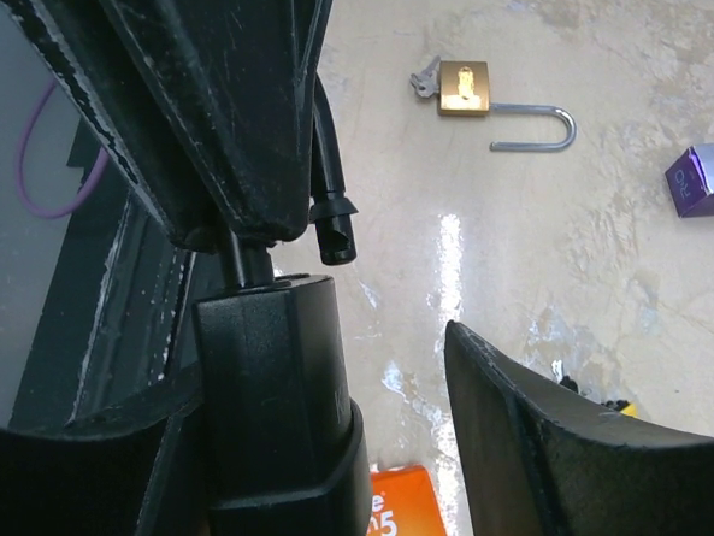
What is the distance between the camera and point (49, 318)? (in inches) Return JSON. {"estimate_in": 15.2}
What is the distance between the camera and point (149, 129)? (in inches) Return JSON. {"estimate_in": 2.7}
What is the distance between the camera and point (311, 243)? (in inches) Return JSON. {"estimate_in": 16.1}
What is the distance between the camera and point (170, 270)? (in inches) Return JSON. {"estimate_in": 15.9}
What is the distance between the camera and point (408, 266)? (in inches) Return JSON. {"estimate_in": 15.7}
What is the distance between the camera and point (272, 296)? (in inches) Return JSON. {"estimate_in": 2.8}
